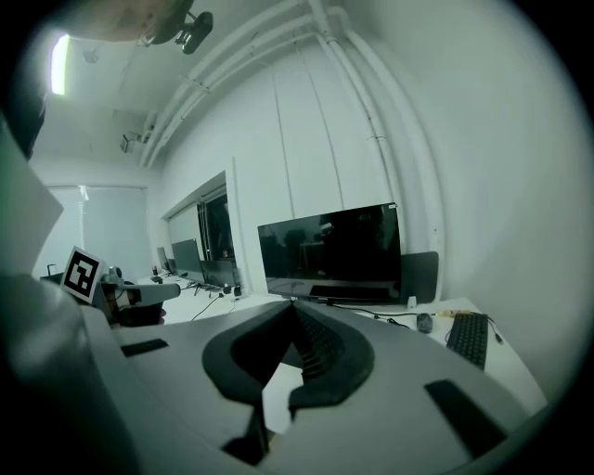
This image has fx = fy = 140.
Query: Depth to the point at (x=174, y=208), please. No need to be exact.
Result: 177 cm
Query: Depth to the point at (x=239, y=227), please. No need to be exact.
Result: 107 cm
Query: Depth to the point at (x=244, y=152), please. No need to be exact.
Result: 101 cm
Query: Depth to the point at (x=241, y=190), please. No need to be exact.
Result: 105 cm
